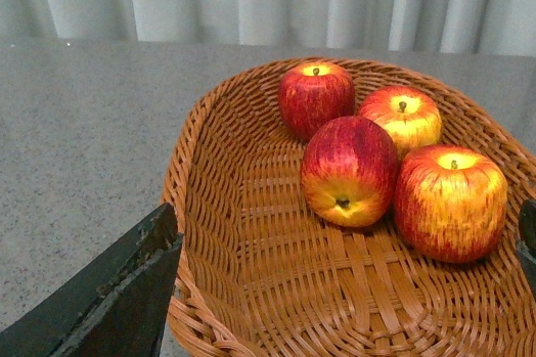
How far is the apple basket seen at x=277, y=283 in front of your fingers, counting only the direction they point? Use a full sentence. Depth-wise, along the approach, the apple basket lies in front of the fingers by 8.6 cm.
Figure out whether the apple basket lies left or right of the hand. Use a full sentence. To bring the tool in line with the apple basket, nudge it left.
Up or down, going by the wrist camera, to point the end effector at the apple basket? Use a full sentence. To face the apple basket head-on, the arm should shift in its camera frame down.
